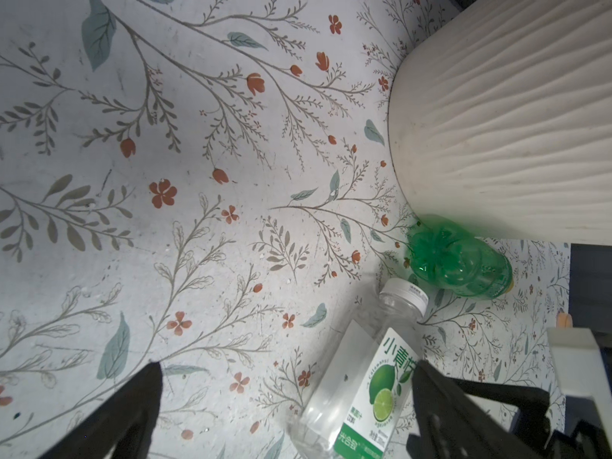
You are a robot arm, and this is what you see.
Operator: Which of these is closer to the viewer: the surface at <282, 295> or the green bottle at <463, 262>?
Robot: Closer: the surface at <282, 295>
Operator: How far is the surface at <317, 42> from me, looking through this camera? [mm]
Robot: Depth: 229 millimeters.
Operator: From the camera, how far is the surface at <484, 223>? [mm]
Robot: Looks like 257 millimeters.
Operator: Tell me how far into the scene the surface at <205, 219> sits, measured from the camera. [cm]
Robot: Maybe 17.3 centimeters.
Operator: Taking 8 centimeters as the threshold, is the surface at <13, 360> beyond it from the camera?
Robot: Yes.
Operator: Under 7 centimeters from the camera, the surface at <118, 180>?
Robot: No.
